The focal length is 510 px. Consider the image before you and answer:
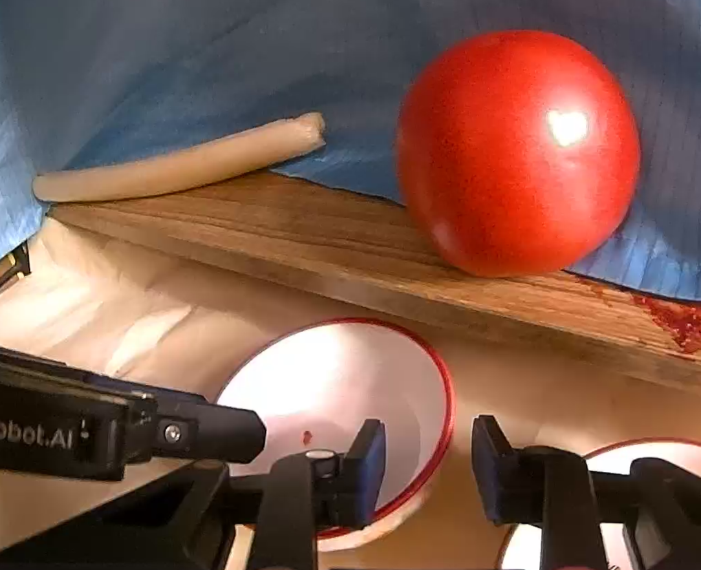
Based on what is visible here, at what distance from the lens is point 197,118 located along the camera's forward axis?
0.901ft

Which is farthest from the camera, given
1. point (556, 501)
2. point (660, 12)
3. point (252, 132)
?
point (252, 132)

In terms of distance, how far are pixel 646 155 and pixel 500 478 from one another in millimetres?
110

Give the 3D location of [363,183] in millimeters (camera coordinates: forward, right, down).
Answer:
(206, 5, -41)

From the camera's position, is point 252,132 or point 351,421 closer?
point 351,421

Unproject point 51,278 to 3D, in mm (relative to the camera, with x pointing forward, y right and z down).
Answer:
(362, -245, -8)

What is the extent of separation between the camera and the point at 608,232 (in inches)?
4.90

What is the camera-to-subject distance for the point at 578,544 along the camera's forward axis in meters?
0.057

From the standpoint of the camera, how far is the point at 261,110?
0.252 meters

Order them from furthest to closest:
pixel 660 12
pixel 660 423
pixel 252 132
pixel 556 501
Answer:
1. pixel 252 132
2. pixel 660 423
3. pixel 660 12
4. pixel 556 501

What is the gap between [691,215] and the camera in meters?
0.132

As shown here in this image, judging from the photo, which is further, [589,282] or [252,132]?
[252,132]

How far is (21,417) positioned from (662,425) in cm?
19.2

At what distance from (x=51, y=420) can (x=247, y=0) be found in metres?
0.201

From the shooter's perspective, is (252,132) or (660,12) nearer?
(660,12)

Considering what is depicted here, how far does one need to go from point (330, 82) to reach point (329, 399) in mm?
141

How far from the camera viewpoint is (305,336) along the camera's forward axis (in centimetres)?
17.6

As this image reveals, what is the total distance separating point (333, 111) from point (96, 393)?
6.58 inches

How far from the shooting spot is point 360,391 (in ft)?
0.568

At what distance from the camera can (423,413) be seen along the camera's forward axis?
0.150 metres

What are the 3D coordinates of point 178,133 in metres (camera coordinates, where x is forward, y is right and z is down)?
(0.284, -0.105, -0.090)

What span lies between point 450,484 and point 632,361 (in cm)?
7.7

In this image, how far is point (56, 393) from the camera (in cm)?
10.0
